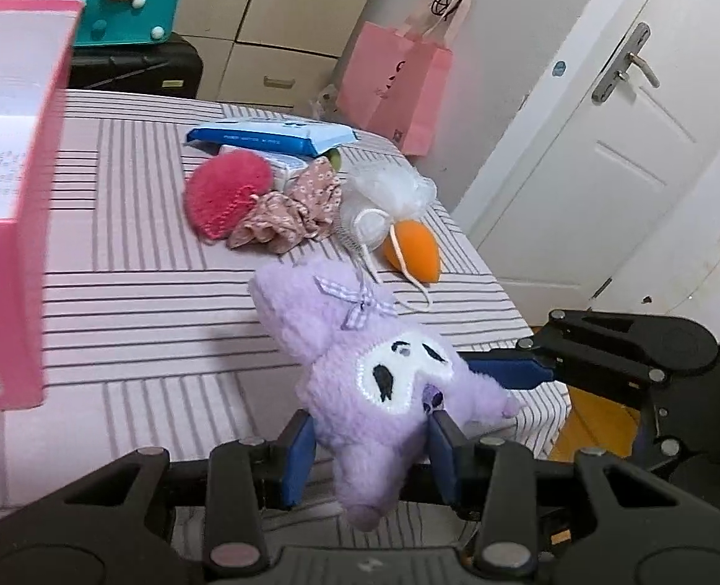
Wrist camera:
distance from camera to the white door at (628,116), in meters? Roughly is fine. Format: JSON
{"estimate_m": 0.94}
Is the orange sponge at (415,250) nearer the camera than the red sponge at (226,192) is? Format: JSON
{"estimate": false}
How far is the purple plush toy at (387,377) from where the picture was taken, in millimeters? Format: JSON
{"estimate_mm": 164}
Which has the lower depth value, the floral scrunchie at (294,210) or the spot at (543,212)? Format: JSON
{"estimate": "floral scrunchie at (294,210)"}
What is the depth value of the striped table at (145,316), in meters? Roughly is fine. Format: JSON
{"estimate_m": 0.24}
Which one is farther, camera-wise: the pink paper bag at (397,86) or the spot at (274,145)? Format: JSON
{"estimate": "pink paper bag at (397,86)"}
